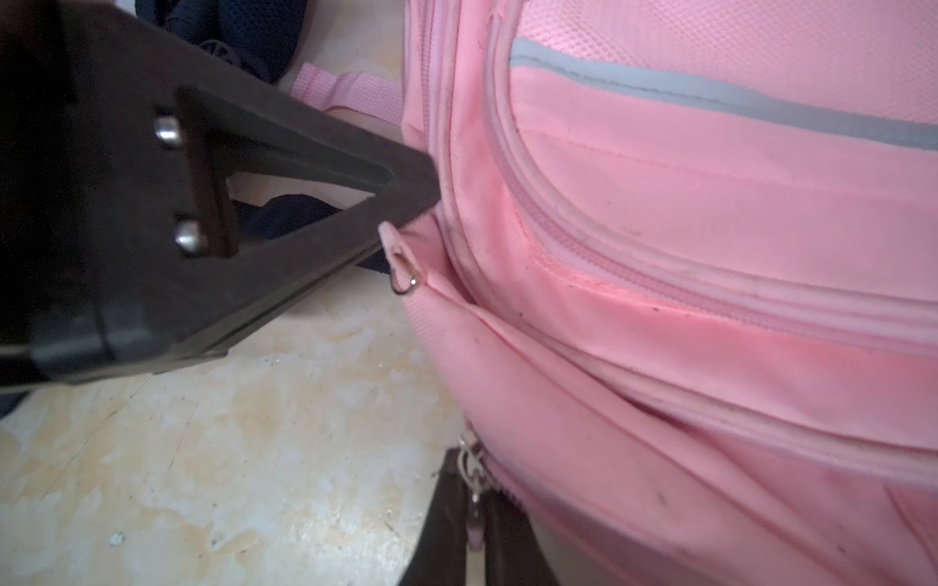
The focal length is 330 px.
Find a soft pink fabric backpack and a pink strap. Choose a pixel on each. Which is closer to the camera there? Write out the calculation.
Soft pink fabric backpack: pixel (666, 271), depth ≈ 9.1 cm
Pink strap: pixel (363, 92), depth ≈ 19.0 cm
Compare the depths: 9.1 < 19.0
Answer: soft pink fabric backpack
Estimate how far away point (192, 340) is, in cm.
6.9
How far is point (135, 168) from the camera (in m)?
0.068
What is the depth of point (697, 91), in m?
0.100
